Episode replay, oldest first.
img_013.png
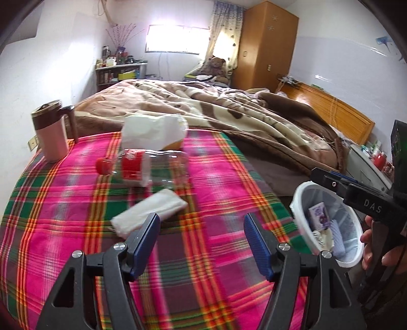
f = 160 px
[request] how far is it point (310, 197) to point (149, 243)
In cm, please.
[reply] Around 40.6 centimetres.
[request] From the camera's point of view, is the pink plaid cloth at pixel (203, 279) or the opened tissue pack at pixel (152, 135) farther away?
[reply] The opened tissue pack.
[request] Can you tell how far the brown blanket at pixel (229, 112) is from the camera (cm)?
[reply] Around 71.5 centimetres.
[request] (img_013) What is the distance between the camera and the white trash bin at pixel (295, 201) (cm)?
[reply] Around 27.4 centimetres.
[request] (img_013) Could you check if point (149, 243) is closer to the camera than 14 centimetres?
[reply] Yes.
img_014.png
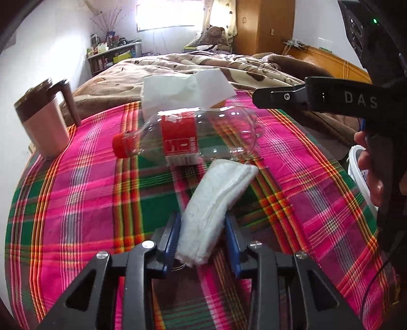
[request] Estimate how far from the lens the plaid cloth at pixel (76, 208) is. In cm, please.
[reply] Around 13.0 centimetres.
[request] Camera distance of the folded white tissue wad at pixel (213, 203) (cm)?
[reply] Around 12.1 centimetres.
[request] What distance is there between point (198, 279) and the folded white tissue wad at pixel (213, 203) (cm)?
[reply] Around 6.3 centimetres.
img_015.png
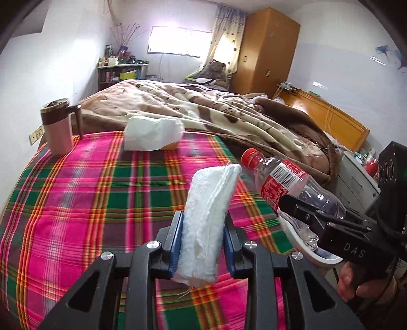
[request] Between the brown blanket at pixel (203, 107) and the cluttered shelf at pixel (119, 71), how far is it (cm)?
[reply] Around 196.3 centimetres.
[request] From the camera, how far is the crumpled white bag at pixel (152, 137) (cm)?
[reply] Around 33.0 centimetres.
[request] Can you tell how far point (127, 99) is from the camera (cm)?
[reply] Around 79.5 centimetres.
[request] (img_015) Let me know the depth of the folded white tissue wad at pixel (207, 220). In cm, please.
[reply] Around 9.8 centimetres.
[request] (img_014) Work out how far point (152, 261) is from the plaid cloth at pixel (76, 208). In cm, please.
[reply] Around 12.7 centimetres.
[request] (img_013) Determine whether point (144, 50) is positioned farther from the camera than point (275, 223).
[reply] Yes.
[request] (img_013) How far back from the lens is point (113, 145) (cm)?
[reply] Around 32.0 centimetres.
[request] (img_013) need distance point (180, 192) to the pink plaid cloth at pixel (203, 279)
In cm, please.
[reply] Around 14.1 centimetres.
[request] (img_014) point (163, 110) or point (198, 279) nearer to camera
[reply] Point (198, 279).
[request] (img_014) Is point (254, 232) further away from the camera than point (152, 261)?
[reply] Yes.
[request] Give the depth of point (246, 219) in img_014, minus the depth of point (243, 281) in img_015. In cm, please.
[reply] -3.7 centimetres.
